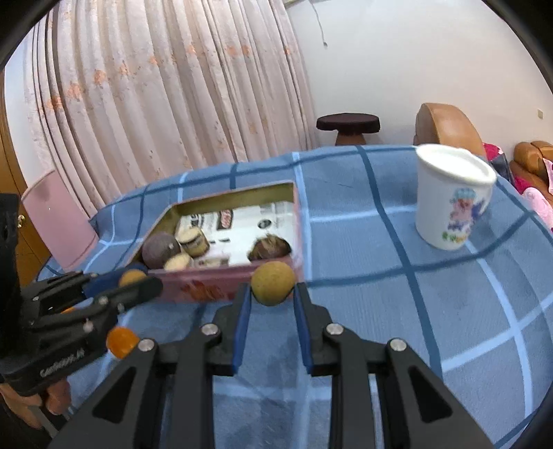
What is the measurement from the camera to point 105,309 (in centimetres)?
9.0

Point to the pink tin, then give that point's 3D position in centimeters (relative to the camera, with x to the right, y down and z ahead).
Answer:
(221, 280), at (-4.2, 3.8, 18.0)

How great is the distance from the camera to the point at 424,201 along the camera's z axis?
18.0 centimetres

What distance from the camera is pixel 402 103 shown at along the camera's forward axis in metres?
1.540

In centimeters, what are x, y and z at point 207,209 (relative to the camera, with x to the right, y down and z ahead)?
(-9.7, -4.3, 31.7)

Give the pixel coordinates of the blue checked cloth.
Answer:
(467,304)

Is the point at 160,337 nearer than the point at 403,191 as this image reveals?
Yes

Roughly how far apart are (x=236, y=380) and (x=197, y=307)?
0.091 m

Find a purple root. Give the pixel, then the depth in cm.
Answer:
(161, 249), 22.9 cm

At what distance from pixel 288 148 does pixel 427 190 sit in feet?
6.691

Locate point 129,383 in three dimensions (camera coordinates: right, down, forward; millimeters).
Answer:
(-48, 50, 47)

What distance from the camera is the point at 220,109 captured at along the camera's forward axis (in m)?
1.248

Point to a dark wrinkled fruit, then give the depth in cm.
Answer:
(270, 249), 20.6 cm

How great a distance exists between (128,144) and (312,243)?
111.7cm

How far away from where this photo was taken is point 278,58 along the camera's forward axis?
4.912ft

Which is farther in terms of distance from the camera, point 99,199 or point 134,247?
point 99,199

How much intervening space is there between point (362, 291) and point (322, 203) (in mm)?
148

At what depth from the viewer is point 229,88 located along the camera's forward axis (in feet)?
4.075

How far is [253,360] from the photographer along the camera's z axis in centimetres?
14.9

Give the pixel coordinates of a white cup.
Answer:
(453,197)

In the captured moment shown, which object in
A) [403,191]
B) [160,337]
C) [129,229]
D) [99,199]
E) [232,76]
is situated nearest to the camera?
[160,337]

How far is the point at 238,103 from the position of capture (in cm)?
135.5
